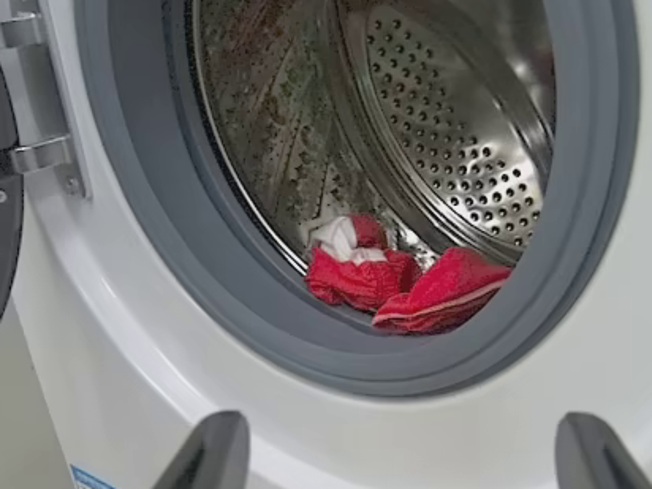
Prompt: Give me the depth of pixel x=157, y=81.
Response: Pixel x=157, y=81 sits about 50.5 cm away.

Prompt: Find the depth of the steel drum located at x=459, y=119.
Response: Close to 73.8 cm.

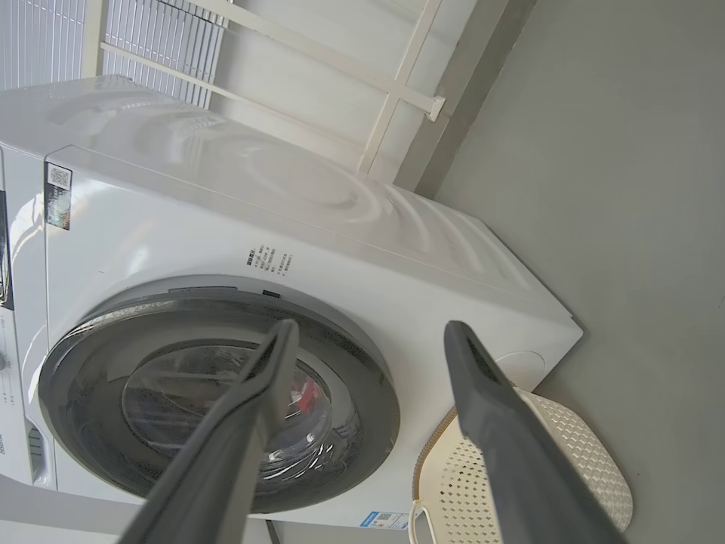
Prompt: Give me the depth of the door located at x=368, y=422.
Response: The door located at x=368, y=422 sits about 52.3 cm away.

Prompt: Find the depth of pixel x=204, y=183.
Response: Close to 42.2 cm.

